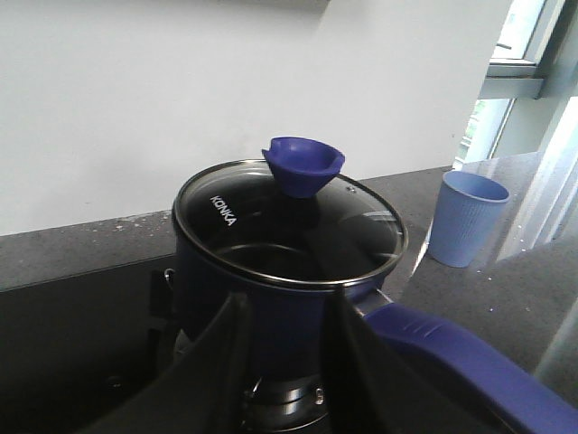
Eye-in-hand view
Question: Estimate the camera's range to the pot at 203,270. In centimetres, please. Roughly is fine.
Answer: 28

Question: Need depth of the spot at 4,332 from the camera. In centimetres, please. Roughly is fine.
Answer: 37

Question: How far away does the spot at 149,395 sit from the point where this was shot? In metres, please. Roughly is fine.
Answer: 0.06

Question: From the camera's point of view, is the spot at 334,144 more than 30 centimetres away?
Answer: Yes

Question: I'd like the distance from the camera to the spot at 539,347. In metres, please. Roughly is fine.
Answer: 0.45

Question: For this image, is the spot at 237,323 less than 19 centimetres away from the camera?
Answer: Yes

